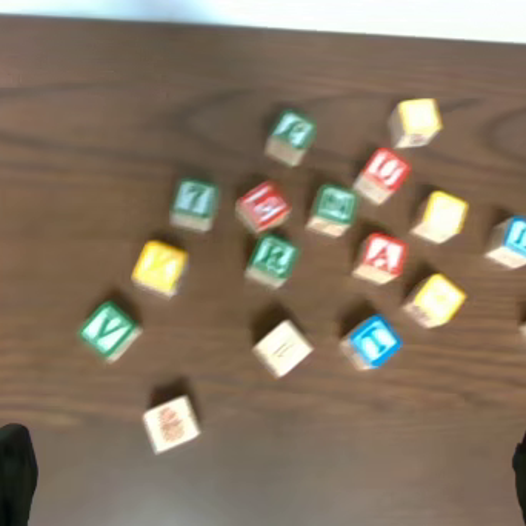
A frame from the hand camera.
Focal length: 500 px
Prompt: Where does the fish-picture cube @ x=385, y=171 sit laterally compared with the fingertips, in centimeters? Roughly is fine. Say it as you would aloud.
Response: Right nine centimetres

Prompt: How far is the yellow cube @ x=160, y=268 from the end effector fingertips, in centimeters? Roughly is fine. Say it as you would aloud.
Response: Twenty-nine centimetres

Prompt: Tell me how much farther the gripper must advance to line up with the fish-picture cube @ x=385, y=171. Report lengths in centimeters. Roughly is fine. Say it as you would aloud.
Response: Thirty-four centimetres

